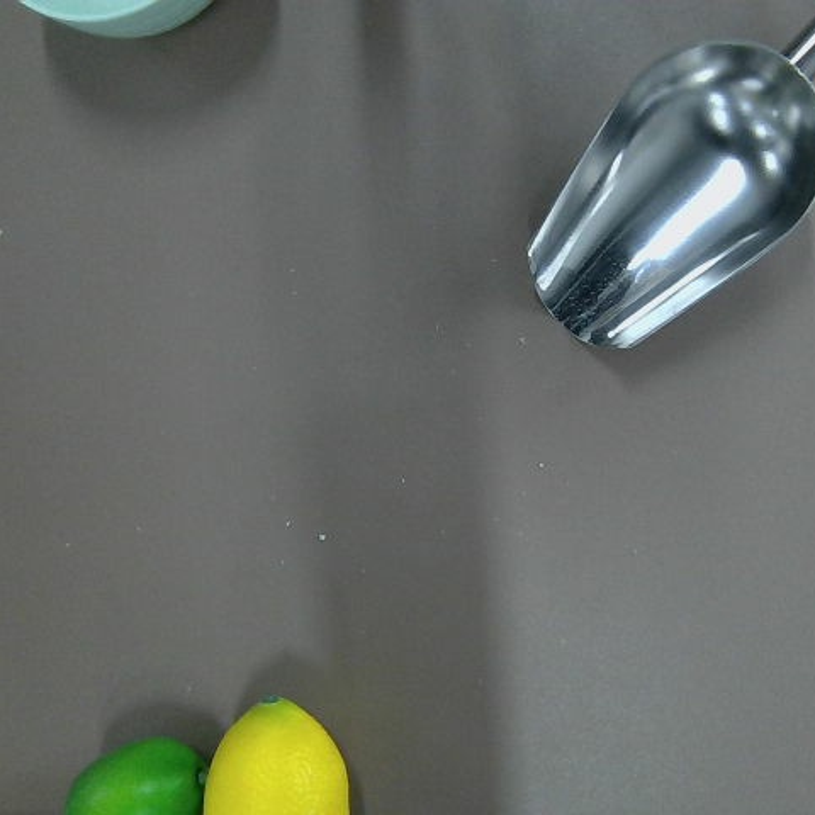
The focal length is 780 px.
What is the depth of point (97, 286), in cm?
42.1
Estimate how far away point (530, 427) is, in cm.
39.0
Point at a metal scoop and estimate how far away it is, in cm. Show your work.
Pixel: (703, 165)
Edge pixels: (639, 78), (790, 229)
Apparent span = √((790 − 639)² + (229 − 78)²) = 214 px
Real span ≈ 9.6 cm
Distance from the camera = focal length × real span ÷ apparent span = 780 × 9.6 ÷ 214 = 35.0 cm
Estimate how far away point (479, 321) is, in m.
0.395
